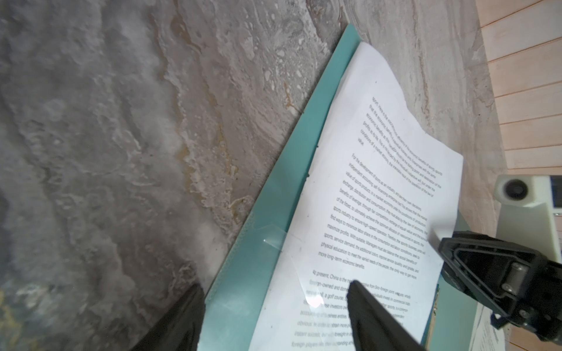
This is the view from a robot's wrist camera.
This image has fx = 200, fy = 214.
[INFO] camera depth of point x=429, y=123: 22 centimeters
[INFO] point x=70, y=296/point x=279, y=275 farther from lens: Point x=279, y=275
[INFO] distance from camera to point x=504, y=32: 33 centimeters
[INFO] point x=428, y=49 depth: 22 centimeters
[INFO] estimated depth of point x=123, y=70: 8 centimeters
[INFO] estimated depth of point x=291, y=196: 12 centimeters
